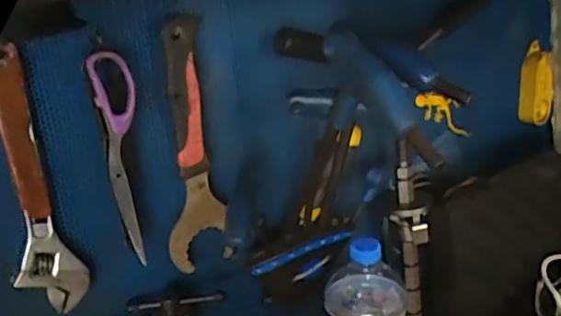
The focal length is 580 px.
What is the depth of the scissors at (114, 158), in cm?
50.8
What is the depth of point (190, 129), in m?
0.551
